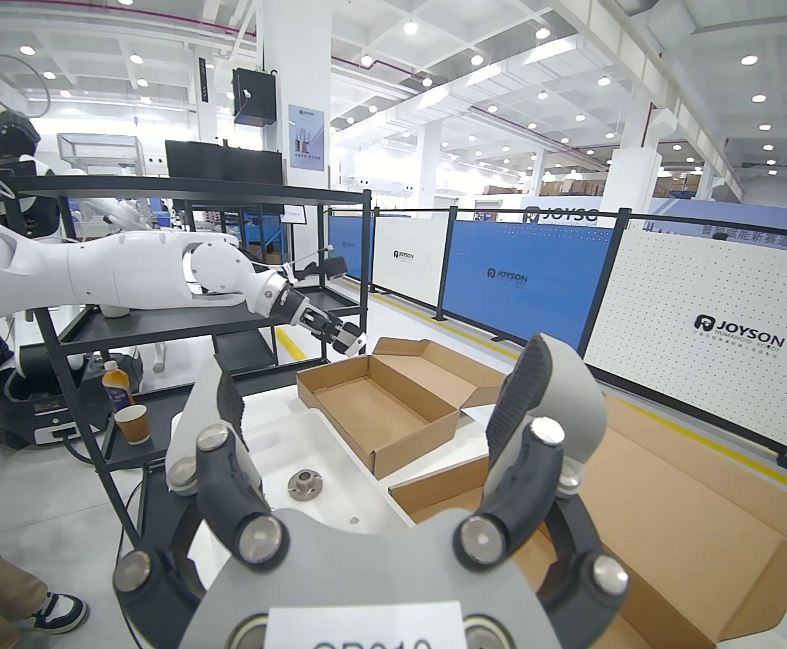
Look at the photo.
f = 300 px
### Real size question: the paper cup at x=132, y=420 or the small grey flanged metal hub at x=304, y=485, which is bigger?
the paper cup

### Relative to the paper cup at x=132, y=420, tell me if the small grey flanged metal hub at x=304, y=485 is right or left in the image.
right

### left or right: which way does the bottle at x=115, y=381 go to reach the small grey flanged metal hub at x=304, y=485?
right

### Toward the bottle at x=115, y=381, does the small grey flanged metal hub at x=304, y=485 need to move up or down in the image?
up

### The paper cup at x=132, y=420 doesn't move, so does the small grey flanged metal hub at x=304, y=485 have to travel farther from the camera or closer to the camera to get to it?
farther

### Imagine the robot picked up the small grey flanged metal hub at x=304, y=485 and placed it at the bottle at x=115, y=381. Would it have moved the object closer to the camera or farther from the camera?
farther

